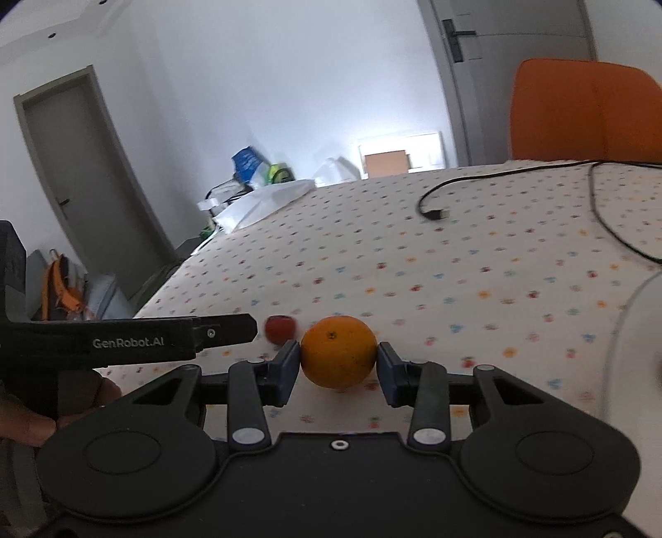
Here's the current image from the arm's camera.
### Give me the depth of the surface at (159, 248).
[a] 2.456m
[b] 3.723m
a

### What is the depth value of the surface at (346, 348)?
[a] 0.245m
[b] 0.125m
b

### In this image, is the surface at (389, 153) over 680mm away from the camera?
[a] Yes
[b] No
a

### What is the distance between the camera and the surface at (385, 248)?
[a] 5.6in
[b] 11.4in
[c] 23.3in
b

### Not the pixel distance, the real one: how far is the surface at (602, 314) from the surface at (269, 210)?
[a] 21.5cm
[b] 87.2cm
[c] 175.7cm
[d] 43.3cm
d

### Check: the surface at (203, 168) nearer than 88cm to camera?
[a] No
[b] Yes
a

